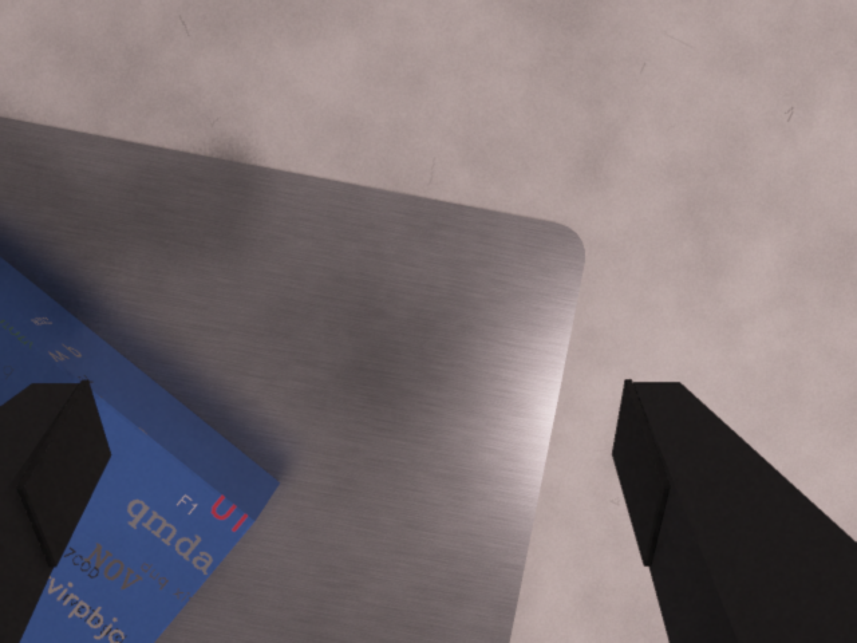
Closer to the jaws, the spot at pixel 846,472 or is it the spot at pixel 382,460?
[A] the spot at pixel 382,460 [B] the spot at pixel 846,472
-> A
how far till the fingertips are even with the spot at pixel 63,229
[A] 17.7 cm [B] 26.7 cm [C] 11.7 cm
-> A
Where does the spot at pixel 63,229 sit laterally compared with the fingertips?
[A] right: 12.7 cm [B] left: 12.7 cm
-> B
